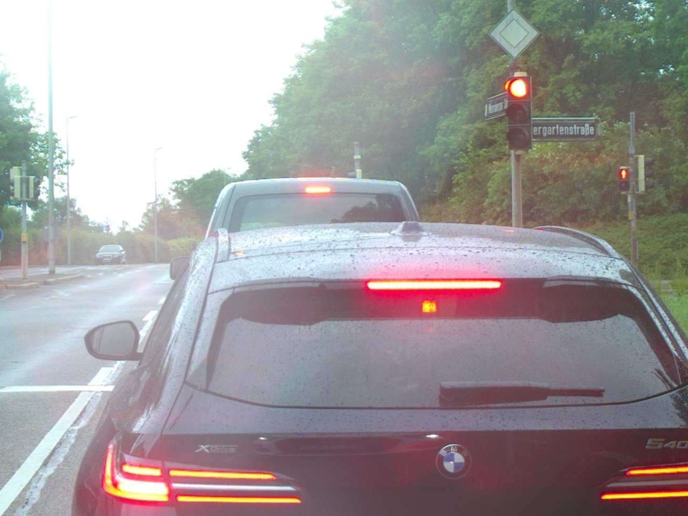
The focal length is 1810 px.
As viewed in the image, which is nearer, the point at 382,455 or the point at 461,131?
the point at 382,455

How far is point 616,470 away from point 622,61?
182 ft

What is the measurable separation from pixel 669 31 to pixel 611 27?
4538 millimetres

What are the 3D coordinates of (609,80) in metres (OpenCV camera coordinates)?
(8.99, -5.99, 61.67)

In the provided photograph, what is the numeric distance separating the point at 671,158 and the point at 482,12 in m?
13.3

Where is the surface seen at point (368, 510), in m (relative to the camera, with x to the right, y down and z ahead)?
(0.06, 0.58, 4.20)

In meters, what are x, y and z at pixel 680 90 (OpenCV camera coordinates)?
(10.61, -5.26, 57.53)

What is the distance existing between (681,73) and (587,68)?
297 centimetres

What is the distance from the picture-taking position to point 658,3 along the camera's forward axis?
57248 mm

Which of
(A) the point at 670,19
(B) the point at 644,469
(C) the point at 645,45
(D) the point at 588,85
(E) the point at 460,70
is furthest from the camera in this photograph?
(E) the point at 460,70

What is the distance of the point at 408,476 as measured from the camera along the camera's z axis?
4164 mm

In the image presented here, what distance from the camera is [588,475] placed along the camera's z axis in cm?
415

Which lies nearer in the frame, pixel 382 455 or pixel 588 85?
pixel 382 455

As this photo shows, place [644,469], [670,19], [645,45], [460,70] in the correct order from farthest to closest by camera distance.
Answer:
1. [460,70]
2. [645,45]
3. [670,19]
4. [644,469]

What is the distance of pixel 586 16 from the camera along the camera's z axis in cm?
6024

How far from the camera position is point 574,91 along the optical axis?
189 feet

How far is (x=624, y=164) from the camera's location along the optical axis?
165 ft

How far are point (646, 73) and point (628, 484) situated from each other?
5971 cm

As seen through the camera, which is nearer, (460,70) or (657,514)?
(657,514)

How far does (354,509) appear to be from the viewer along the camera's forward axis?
420 centimetres

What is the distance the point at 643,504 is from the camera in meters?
4.19

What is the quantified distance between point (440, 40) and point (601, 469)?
6092 cm

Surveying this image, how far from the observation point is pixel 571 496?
4.17 meters
